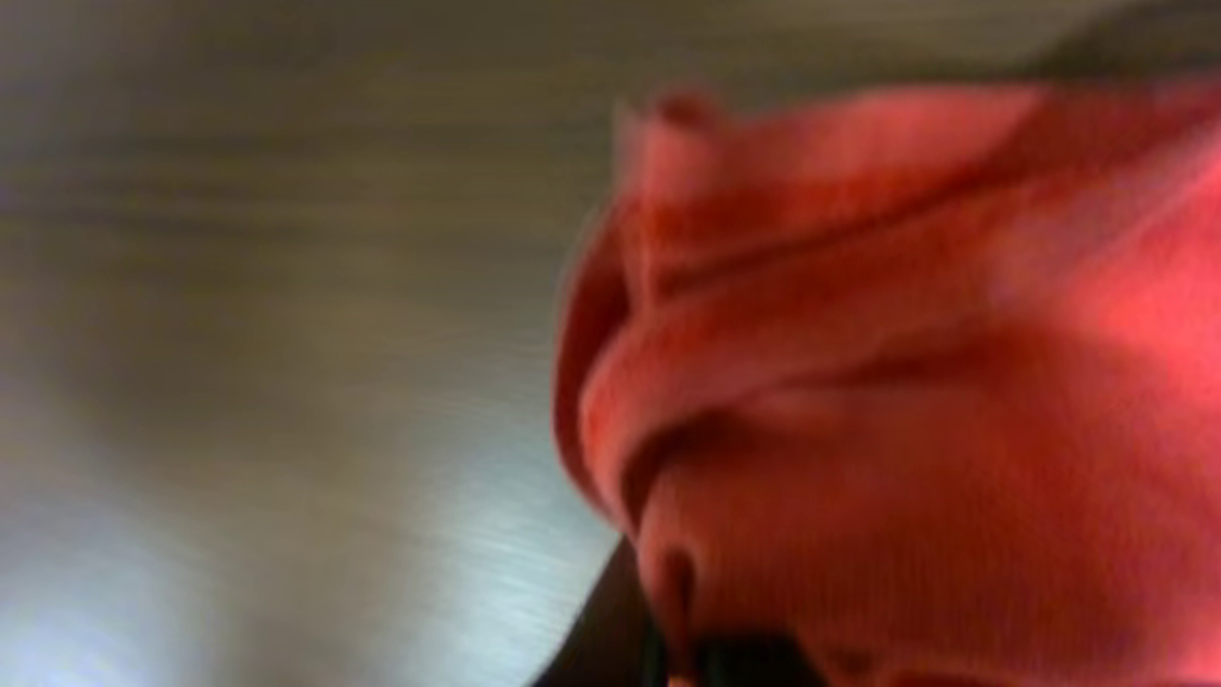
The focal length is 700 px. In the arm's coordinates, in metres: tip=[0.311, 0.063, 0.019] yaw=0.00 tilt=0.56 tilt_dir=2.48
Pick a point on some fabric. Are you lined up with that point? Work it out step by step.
Fabric: pixel (966, 361)
Where the gripper would land: (755, 484)
Offset right in the picture ≈ 0.034 m
Offset up in the picture ≈ 0.025 m
Picture right, in the arm's axes = (cos(yaw), sin(yaw)) = (cos(0.00), sin(0.00)) = (1.000, 0.000)
Picture up, in the arm's axes = (-sin(yaw), cos(yaw)) = (0.000, 1.000)
Move = offset right * picture right + offset up * picture up = 0.034 * (1.000, 0.000) + 0.025 * (0.000, 1.000) = (0.034, 0.025) m
New position = tip + move = (0.311, 0.063) + (0.034, 0.025) = (0.345, 0.088) m
Length of the move = sqrt(0.034^2 + 0.025^2) = 0.042 m
Lined up (within 0.02 m)? 0.042 >= 0.02, so no
